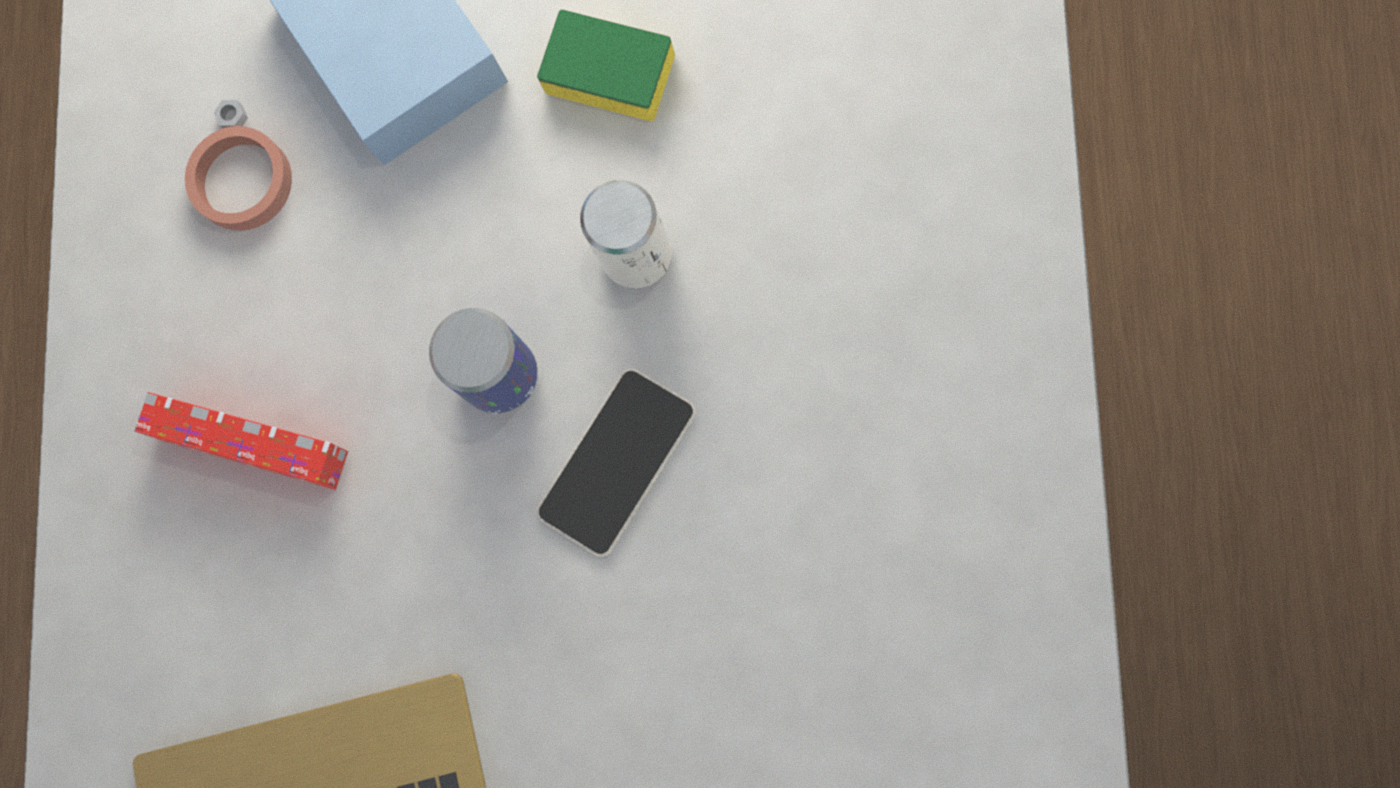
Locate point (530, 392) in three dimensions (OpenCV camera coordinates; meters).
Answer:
(-0.154, -0.001, 1.416)

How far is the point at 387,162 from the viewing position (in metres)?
1.478

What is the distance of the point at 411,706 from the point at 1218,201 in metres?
1.455

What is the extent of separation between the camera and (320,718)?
137.6 centimetres

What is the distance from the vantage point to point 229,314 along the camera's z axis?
1467 millimetres

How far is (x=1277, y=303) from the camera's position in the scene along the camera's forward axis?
7.311ft

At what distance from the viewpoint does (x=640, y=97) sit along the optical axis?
1.427 metres

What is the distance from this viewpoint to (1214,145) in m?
2.280

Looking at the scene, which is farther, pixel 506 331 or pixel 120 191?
pixel 120 191

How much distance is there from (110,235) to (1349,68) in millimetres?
1738

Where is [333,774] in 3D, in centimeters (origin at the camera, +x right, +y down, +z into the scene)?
(-32.1, 33.3, 136.6)

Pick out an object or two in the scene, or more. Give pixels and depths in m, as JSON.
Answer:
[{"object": "phone", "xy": [616, 462], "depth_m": 1.397}, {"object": "nut", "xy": [228, 107], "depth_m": 1.499}]

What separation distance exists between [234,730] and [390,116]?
0.566m

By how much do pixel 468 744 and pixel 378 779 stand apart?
0.278 feet

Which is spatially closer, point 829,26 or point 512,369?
point 512,369

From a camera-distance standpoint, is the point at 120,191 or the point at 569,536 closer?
the point at 569,536

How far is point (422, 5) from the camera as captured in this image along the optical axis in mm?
1434

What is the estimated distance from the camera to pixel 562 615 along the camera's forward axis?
54.51 inches
